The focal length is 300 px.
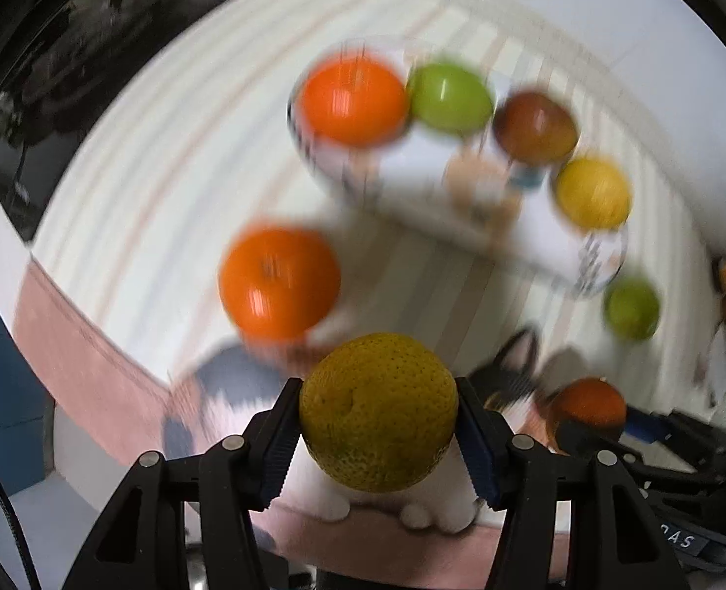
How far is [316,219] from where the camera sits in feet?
0.59

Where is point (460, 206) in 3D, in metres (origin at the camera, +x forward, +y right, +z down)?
(0.184, 0.062, -0.058)

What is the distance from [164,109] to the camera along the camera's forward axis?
0.581 feet

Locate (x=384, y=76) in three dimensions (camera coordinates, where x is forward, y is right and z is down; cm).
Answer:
(13.5, 1.0, -12.0)

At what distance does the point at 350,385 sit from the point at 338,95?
0.457 feet

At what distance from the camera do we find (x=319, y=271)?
13.8 cm

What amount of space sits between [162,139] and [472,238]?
0.24m

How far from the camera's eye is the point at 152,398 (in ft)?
0.52

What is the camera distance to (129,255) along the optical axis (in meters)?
0.16

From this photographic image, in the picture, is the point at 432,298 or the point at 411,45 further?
the point at 411,45

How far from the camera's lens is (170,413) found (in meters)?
0.16

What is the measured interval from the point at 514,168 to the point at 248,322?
0.21 meters

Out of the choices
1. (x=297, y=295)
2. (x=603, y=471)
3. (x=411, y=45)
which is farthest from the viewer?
(x=411, y=45)

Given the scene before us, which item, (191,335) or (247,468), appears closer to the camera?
(247,468)

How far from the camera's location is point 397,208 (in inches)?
6.48

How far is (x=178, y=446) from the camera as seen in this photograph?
155 millimetres

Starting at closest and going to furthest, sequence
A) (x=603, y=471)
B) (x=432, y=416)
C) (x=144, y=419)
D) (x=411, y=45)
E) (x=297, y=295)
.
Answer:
(x=603, y=471), (x=432, y=416), (x=297, y=295), (x=144, y=419), (x=411, y=45)

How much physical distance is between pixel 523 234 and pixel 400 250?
0.295 feet

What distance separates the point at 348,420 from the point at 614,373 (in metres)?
0.26

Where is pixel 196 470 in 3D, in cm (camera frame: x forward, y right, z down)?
(6.6, -4.8, 5.0)

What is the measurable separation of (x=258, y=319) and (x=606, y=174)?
0.742ft

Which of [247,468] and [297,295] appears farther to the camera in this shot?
[297,295]

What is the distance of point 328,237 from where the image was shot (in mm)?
181
